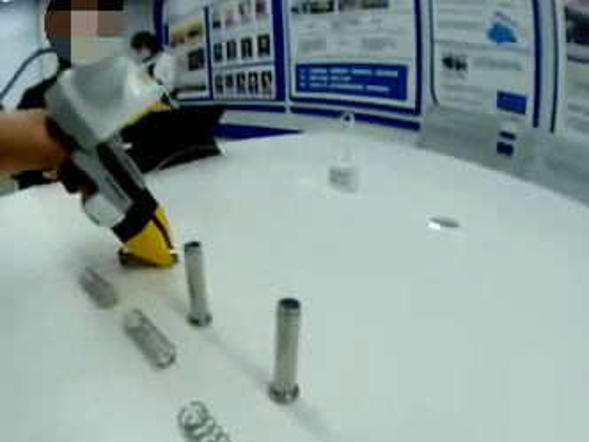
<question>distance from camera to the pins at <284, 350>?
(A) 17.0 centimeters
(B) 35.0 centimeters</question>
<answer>A</answer>
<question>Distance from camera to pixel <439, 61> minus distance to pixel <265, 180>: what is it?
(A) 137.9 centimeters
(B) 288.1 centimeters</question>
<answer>A</answer>
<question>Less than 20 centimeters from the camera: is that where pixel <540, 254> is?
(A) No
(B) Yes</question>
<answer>A</answer>
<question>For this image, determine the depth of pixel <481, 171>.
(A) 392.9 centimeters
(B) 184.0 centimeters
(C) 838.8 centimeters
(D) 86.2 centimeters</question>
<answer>D</answer>
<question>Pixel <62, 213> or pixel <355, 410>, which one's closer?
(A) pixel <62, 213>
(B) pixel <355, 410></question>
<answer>B</answer>
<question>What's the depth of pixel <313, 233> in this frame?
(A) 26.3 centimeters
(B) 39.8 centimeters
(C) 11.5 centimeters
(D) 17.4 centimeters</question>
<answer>B</answer>
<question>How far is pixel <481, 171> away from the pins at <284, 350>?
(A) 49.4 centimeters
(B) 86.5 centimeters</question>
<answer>B</answer>
